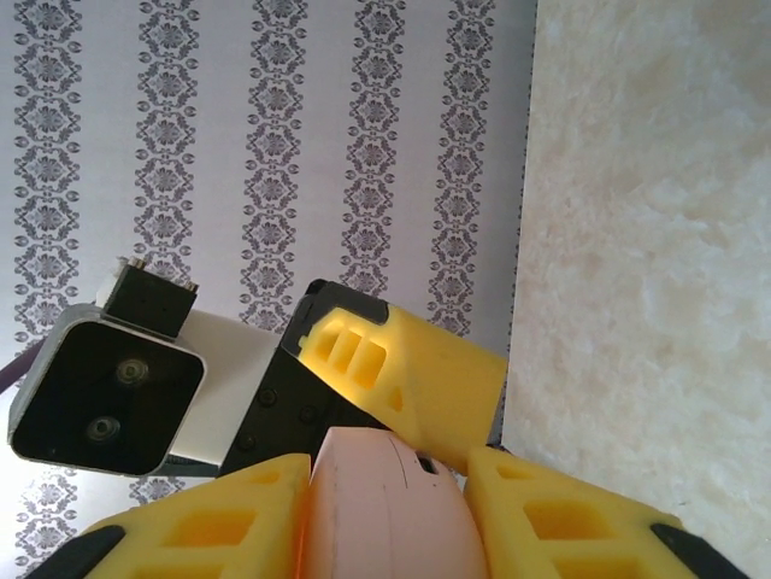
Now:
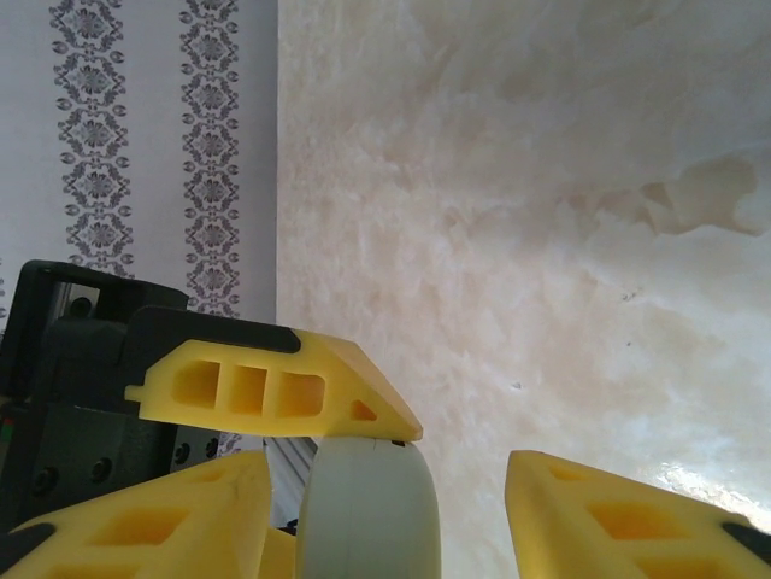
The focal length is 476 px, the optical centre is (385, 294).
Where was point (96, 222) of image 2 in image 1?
[362, 271]
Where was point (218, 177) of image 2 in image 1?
[460, 235]
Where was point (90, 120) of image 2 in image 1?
[367, 186]
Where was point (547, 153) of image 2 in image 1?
out of view
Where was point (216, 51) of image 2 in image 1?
[468, 126]
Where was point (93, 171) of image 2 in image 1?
[364, 228]
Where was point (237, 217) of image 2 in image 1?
[474, 271]
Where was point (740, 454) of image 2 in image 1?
out of view
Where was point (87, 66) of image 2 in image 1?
[370, 144]
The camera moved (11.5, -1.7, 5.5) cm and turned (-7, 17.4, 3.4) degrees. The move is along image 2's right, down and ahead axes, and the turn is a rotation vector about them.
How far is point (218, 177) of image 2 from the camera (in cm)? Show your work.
Same point in image 1: (460, 235)
Lens distortion: small
Corrected for the turn = (460, 235) rotated by (7, -17.4, -3.4) degrees = (309, 174)
Parallax in x = 309 - 218 = 91 px
Pixels from centre = 309 - 385 = -76 px
Depth = (focal length × move right - pixels from centre × move ahead) / parallax = (476 × 11.5 - (-76) × 5.5) / 91 = (5474 - (-418)) / 91 = 5892 / 91 = 64.7 cm
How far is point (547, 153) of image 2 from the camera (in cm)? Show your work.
Same point in image 1: out of view, so can't triangulate
Depth by eye ≈ 23.3 cm
